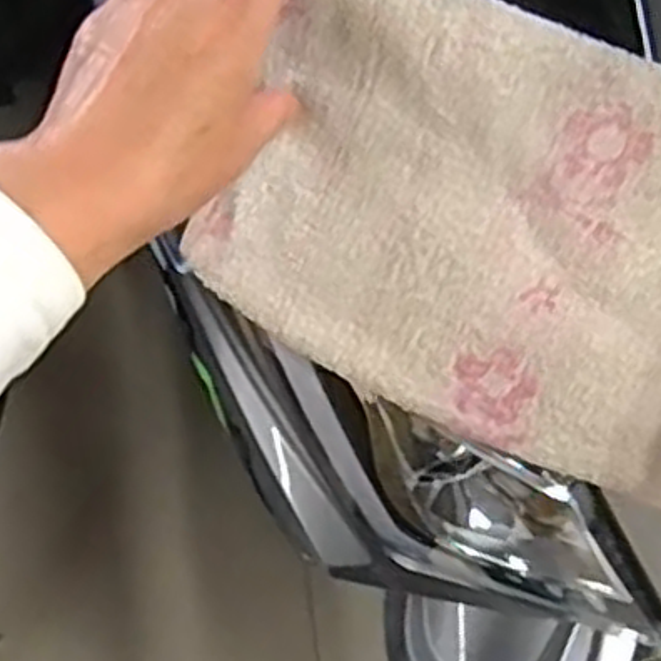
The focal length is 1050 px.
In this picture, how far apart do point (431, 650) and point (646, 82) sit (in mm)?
504

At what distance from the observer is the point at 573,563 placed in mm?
560

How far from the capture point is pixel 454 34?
41.2 centimetres

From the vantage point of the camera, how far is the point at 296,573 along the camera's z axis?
132.2 cm

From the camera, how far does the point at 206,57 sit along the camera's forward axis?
14.98 inches

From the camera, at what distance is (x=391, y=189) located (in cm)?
45.1

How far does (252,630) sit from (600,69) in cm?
104.1

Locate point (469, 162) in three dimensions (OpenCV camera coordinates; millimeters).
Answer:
(59, -70, 438)

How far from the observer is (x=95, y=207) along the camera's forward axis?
1.214ft

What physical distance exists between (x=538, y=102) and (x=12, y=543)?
107.4 centimetres

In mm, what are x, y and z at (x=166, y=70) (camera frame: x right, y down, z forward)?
(-57, -91, 380)

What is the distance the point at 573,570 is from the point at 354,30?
310 mm

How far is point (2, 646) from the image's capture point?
1.28m

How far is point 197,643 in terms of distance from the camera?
1.31 metres

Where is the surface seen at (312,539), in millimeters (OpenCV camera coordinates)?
(-10, 131, 654)

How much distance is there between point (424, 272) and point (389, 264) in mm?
16

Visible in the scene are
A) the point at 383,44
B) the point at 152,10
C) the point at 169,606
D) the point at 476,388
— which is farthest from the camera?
the point at 169,606

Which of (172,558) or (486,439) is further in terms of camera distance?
(172,558)

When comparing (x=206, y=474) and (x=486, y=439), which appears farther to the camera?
(x=206, y=474)

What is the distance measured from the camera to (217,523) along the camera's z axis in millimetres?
1342

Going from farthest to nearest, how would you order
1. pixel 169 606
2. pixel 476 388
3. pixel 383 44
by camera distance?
pixel 169 606 > pixel 476 388 > pixel 383 44

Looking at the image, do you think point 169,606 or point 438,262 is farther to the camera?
point 169,606

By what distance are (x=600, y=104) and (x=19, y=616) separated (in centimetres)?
109.9
